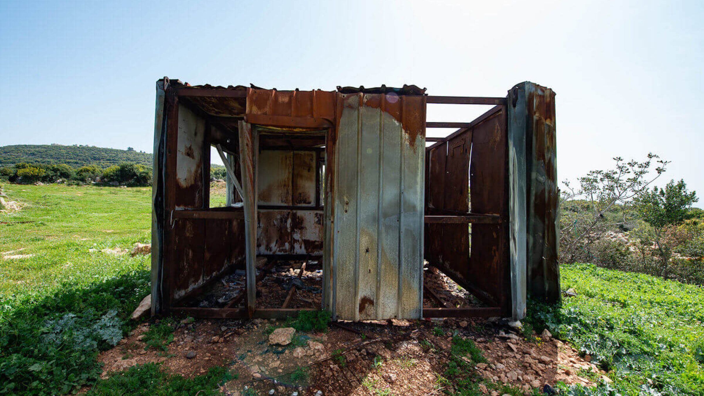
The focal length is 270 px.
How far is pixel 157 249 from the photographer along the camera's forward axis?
11.1 ft

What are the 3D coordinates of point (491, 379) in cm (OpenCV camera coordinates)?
(133, 173, 256)

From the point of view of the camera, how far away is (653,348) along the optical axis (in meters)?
2.81

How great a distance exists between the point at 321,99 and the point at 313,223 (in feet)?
12.9

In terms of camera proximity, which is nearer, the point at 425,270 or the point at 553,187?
the point at 553,187

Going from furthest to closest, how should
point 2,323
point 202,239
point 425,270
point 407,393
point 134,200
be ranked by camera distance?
point 134,200 → point 425,270 → point 202,239 → point 2,323 → point 407,393

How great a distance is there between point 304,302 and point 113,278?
10.5 feet

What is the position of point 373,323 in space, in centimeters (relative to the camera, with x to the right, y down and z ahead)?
(28, 163, 350)

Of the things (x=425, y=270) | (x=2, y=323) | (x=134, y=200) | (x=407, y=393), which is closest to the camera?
(x=407, y=393)

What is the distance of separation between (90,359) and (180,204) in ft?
6.34

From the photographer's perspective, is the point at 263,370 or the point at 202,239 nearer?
the point at 263,370

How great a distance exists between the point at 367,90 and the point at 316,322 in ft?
9.61

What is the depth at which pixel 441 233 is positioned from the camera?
5.62 m

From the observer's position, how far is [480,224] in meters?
4.19

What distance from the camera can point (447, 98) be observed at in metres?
3.47

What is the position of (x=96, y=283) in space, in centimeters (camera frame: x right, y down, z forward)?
(-395, 132, 416)

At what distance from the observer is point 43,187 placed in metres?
23.9

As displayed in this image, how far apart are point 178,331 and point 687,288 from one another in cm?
901

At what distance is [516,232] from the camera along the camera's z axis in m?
3.46

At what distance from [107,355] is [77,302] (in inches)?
47.7

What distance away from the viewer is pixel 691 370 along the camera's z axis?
8.25 feet

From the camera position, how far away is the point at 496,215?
3631mm
